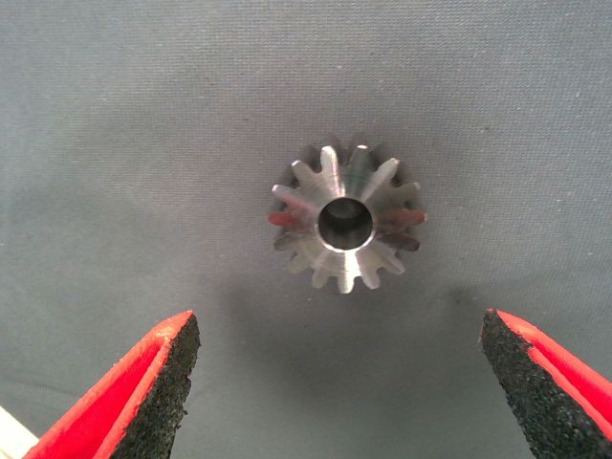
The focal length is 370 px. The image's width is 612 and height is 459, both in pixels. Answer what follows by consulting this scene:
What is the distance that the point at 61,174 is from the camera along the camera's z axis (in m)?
0.127

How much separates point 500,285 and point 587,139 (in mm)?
53

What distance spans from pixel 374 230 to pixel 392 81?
0.045m

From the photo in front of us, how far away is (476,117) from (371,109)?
0.031m

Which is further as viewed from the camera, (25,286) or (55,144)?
(25,286)

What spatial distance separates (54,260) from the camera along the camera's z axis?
141mm

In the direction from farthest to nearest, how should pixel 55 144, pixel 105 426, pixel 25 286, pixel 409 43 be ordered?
pixel 25 286, pixel 55 144, pixel 409 43, pixel 105 426

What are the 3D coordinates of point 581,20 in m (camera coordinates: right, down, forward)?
(0.073, -0.057, 0.097)

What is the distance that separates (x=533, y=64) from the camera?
0.334ft

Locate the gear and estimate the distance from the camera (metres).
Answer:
(346, 222), 0.109 metres

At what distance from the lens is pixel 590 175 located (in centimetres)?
11.1

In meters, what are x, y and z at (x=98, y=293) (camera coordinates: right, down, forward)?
(-0.084, 0.022, 0.145)

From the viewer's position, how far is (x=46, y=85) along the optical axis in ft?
0.379

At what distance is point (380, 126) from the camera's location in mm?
111

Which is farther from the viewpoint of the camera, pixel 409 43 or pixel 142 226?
pixel 142 226

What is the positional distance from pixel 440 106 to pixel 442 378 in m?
0.103

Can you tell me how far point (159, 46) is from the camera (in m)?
0.108

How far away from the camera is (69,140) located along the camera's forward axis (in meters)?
0.122
